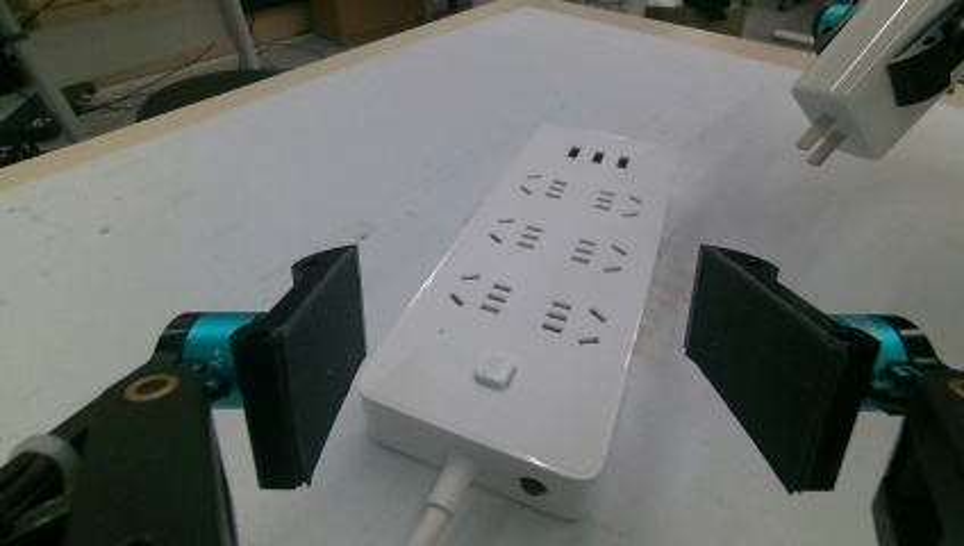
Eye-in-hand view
The Euclidean distance from the white power strip located at x=546, y=283 to the white USB charger located at x=869, y=73 measures 14 centimeters.
In camera coordinates, the white USB charger has a depth of 18 centimeters.
The span of the white power strip from edge to edge is 9 centimeters.
